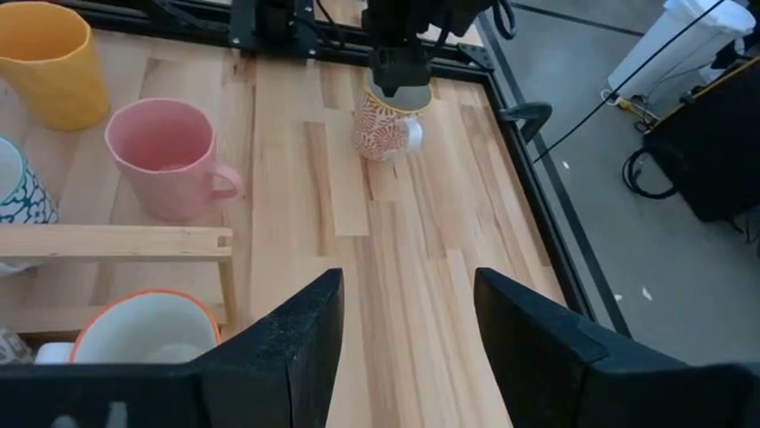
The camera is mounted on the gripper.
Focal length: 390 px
(1) So in this frame, is the gripper off to the right or the left of the patterned mug at <27, 207>?
Solution: Right.
(2) gripper stays still: does the red-rimmed mug at <154, 328> need to go right to line up with it? Yes or no?
Solution: Yes.
(3) Answer right or left: which side of the pink mug at <159, 130> is the gripper on in the image?
Solution: Right.
(4) Is the red-rimmed mug at <154, 328> a place that the cup reaches by moving closer to the camera or farther from the camera?
Solution: Closer.
